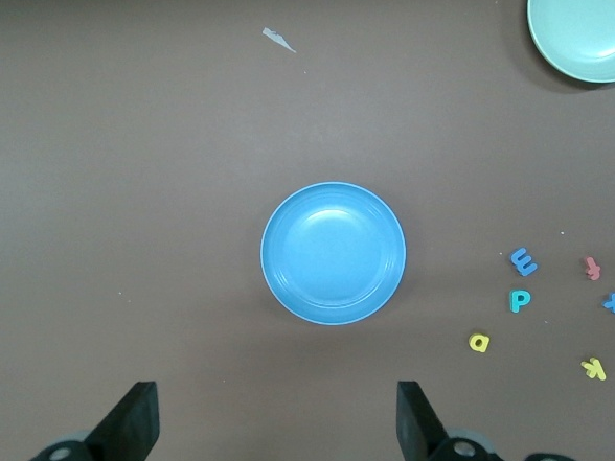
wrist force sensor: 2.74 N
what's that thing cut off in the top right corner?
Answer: a mint green plate or bowl
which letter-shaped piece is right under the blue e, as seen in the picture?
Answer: the teal p is just below the blue e.
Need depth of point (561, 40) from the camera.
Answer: 537 mm
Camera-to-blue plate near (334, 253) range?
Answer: 571 mm
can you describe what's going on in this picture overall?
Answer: it's a view down onto a plain grey-brown surface with a blue plate in the middle and part of a mint green dish in the top right corner. a few small colourful letter-shaped pieces are scattered on the right, and there's a pale scrap near the top. two dark gripper fingers poke in from the bottom edge.
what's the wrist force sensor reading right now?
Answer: 2.74 N
